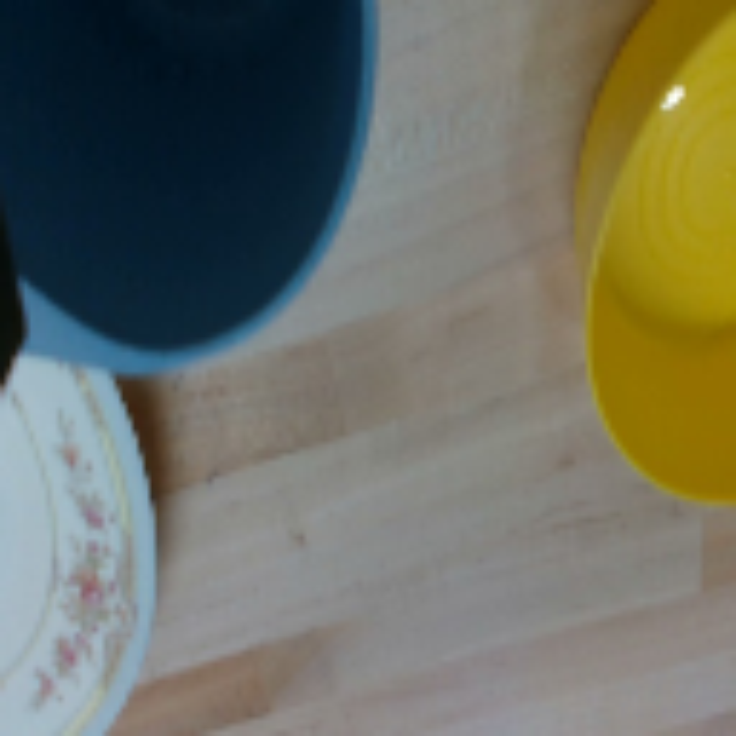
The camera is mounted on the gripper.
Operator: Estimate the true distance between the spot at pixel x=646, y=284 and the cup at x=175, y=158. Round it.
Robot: approx. 16 cm
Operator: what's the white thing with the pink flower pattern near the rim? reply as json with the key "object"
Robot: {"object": "plate"}
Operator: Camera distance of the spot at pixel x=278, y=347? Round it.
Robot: approx. 25 cm
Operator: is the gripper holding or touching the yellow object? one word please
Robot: no
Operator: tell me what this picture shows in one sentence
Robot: a dark blue container, a yellow cup or bowl and a white floral plate, all partly cut off by the frame, on a light wooden surface.
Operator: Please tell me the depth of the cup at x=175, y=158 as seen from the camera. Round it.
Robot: approx. 15 cm
